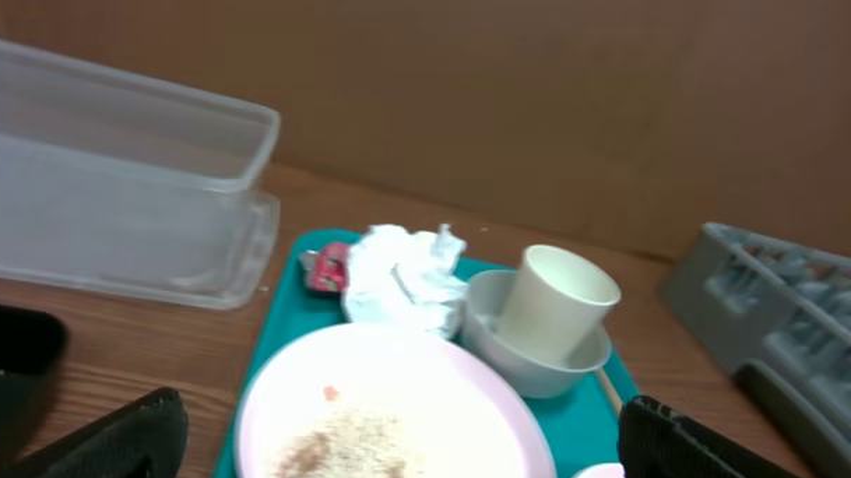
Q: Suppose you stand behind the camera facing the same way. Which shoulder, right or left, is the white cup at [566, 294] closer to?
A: right
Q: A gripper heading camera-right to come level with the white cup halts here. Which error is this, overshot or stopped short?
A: stopped short
